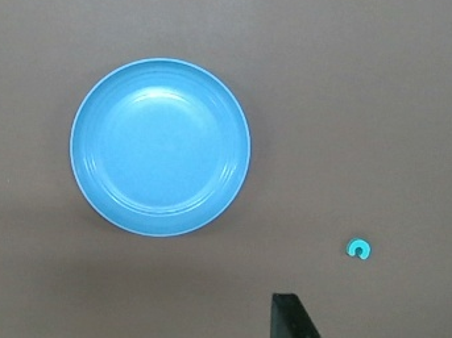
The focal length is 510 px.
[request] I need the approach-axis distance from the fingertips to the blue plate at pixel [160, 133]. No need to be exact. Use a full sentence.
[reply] The gripper's remaining advance to be level with the blue plate is 42 cm.
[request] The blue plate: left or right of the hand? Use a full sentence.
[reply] Measured against the claw, the blue plate lies right.
